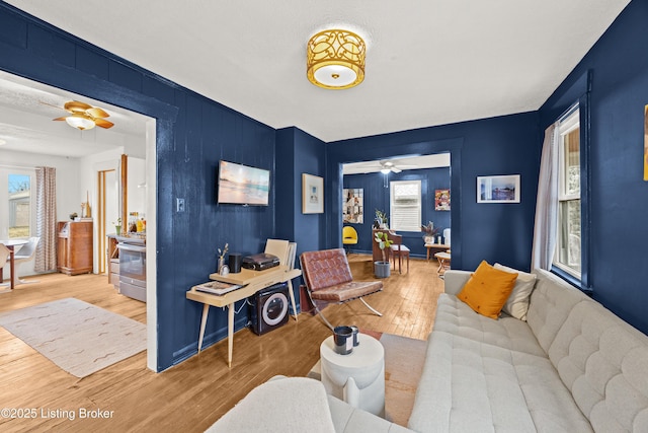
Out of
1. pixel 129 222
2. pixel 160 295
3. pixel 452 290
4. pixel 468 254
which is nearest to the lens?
pixel 160 295

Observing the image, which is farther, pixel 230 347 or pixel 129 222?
pixel 129 222

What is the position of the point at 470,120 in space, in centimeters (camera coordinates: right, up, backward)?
(190, 125, -352)

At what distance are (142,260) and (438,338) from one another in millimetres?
4178

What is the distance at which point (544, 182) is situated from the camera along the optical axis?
2.79 m

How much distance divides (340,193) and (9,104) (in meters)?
4.67

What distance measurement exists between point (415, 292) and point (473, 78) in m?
3.37

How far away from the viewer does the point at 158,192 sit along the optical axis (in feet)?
7.97

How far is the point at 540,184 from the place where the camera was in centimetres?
285

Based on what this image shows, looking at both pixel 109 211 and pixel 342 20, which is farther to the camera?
pixel 109 211

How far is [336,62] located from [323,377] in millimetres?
2051

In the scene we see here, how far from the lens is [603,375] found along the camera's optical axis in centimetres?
123

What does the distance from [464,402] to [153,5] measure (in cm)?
274

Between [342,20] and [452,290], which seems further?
[452,290]

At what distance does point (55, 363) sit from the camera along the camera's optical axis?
251cm

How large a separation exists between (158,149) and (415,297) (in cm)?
403

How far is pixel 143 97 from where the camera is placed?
2264 millimetres

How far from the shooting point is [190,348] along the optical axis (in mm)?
2703

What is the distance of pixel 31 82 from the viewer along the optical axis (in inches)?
67.4

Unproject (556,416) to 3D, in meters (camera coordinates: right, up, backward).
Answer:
(1.07, -0.92, -1.25)

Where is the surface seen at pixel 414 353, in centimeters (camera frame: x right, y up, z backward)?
(89, -134, -266)

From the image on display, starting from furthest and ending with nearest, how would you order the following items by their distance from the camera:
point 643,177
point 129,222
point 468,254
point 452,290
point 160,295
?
1. point 129,222
2. point 468,254
3. point 452,290
4. point 160,295
5. point 643,177

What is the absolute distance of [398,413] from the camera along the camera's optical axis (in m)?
1.87
